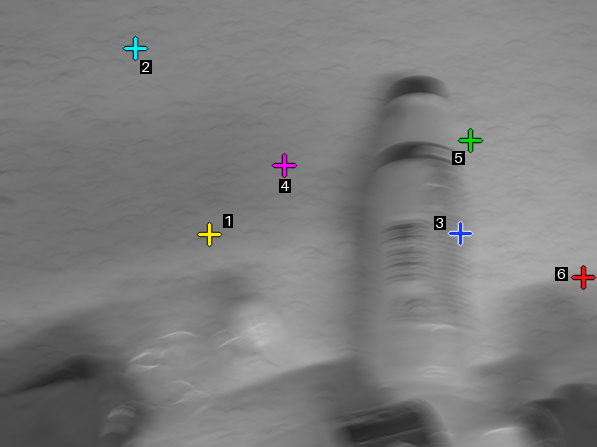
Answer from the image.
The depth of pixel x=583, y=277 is 0.293 meters.
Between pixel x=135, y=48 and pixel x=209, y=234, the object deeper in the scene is pixel x=135, y=48.
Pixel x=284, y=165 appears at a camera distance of 0.311 meters.
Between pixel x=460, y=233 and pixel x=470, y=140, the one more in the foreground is pixel x=460, y=233.
